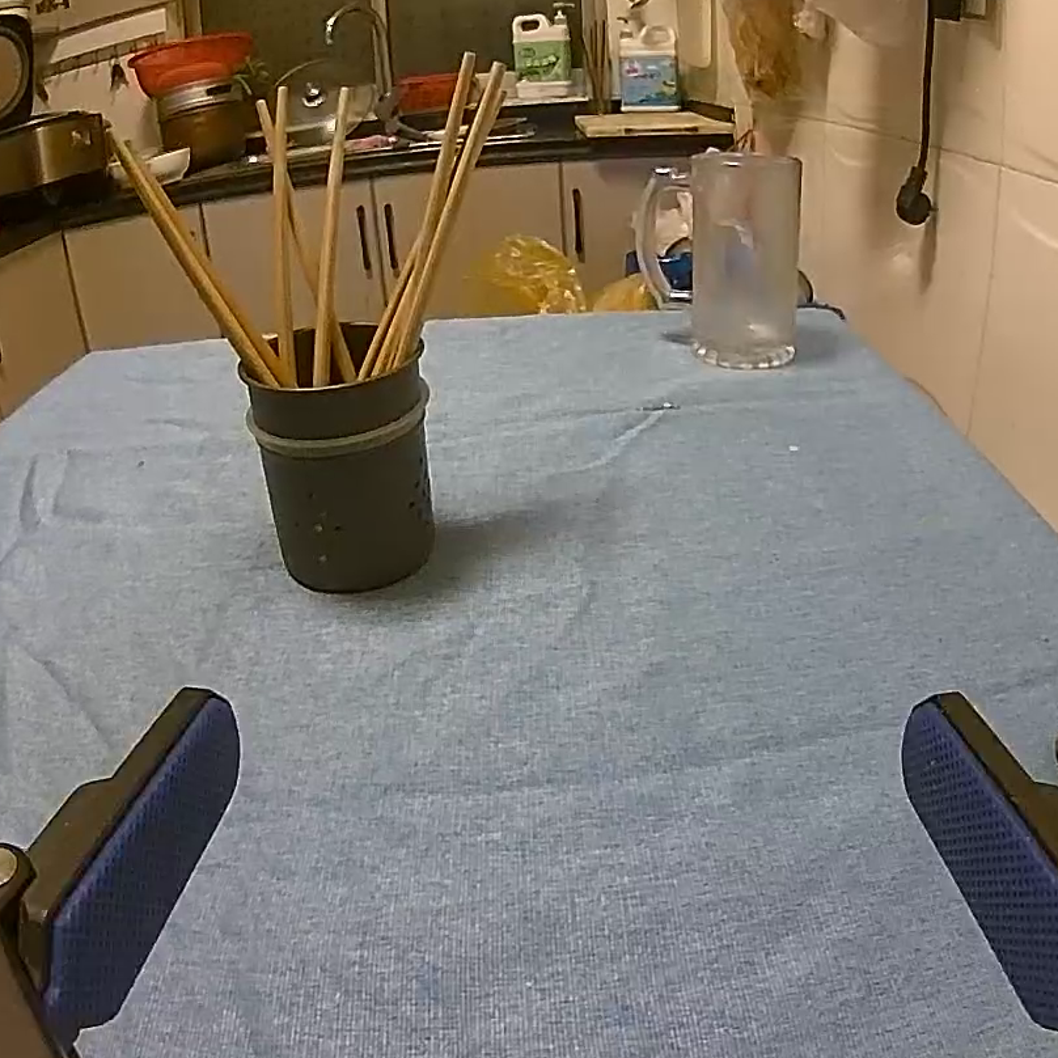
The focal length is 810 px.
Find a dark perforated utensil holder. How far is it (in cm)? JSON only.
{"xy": [348, 483], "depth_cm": 32.2}
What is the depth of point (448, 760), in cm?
26.0
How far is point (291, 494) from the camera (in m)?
0.327
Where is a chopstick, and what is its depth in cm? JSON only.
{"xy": [218, 307], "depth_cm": 31.6}
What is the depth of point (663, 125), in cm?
145.6
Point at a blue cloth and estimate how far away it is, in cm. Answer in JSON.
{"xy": [574, 921], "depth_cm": 20.1}
